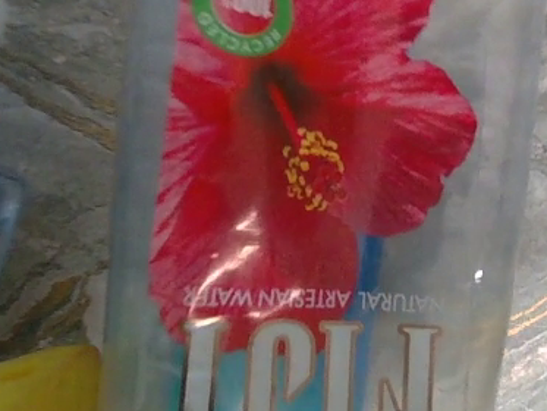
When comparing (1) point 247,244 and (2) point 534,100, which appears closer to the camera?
(1) point 247,244

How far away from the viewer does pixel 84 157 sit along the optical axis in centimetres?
12.2

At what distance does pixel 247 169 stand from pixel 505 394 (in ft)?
0.300

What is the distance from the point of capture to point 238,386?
0.073 m

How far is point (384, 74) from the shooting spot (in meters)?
0.074

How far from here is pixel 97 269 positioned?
12.4 centimetres

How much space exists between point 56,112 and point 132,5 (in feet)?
0.088

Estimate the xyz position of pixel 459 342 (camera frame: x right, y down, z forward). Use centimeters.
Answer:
(4.1, 3.0, 12.6)

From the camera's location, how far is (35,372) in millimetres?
86

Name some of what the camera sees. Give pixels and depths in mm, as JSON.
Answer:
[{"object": "flower-label bottle", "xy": [317, 144], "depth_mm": 72}]

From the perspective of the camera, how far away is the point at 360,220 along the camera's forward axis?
0.075 metres

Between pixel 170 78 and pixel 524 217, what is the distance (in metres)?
0.089

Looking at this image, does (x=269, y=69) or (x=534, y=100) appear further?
(x=534, y=100)

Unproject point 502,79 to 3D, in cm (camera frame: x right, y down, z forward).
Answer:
(5.1, -2.8, 12.1)

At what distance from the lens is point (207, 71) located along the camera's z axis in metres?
0.069

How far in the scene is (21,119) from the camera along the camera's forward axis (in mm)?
121

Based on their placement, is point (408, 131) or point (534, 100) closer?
point (408, 131)
